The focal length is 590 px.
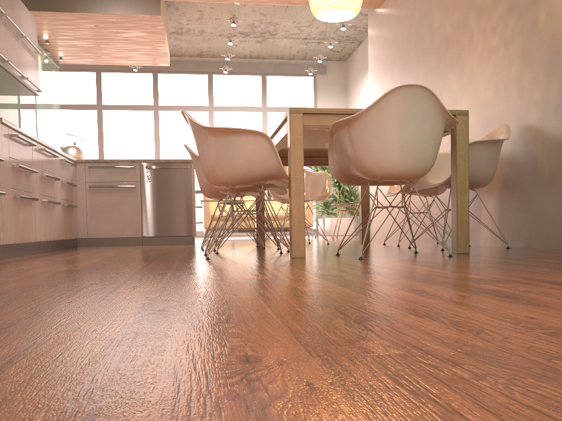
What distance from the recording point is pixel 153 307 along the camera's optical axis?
130cm

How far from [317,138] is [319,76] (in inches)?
311

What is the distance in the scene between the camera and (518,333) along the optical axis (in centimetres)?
90

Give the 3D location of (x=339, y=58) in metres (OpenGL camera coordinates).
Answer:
(1.13, 2.92, -11.65)

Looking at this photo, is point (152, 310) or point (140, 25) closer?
point (152, 310)

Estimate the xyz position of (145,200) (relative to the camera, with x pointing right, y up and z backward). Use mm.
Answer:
(-1408, 104, -6208)

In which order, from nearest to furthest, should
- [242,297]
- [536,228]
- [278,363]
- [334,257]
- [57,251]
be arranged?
[278,363] < [242,297] < [334,257] < [536,228] < [57,251]

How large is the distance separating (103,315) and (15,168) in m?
3.30

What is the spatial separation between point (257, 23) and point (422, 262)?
25.4 feet

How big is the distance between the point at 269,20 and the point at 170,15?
4.98ft

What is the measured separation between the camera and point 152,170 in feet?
20.4

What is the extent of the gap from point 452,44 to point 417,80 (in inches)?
33.1

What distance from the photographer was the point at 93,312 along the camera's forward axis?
123cm

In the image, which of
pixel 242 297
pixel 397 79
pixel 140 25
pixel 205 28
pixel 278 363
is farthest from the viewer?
pixel 205 28

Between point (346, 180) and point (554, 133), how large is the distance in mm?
1397

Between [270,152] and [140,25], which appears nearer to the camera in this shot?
[270,152]

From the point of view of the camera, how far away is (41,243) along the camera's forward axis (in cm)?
475

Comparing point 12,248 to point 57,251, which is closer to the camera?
point 12,248

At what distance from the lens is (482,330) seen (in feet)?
3.05

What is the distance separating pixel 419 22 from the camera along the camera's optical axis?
19.8 ft

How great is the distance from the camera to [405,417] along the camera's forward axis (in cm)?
51

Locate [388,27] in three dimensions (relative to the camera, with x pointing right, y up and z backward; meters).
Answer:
(1.24, 2.11, -6.99)

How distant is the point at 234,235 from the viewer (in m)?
11.4
